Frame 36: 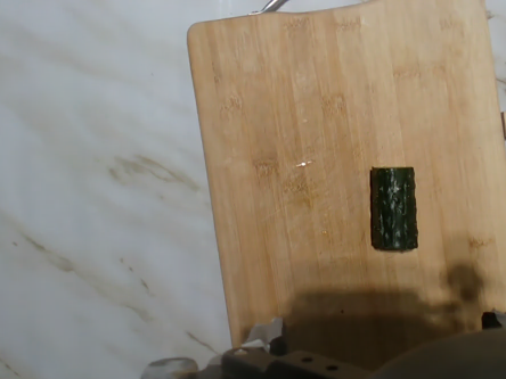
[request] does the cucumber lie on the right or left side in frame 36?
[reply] Right
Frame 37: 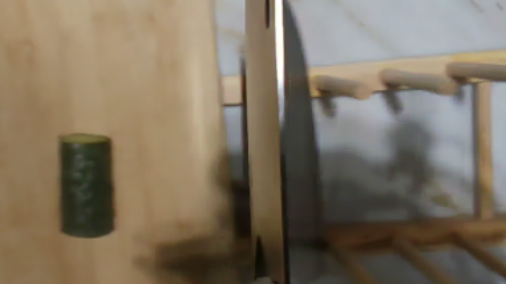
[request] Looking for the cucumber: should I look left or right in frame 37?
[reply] Left
